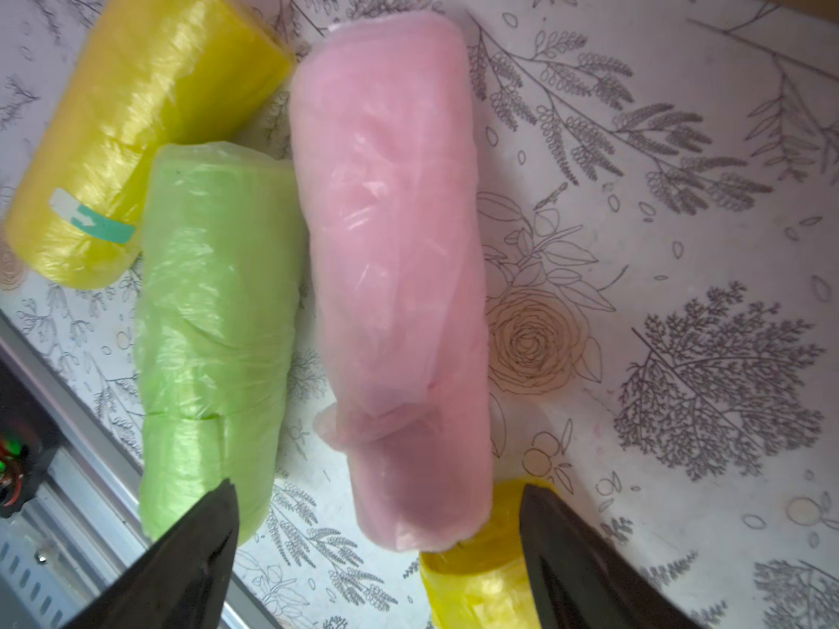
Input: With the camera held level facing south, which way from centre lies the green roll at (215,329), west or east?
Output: east
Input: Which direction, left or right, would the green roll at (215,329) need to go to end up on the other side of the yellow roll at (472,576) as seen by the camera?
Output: right
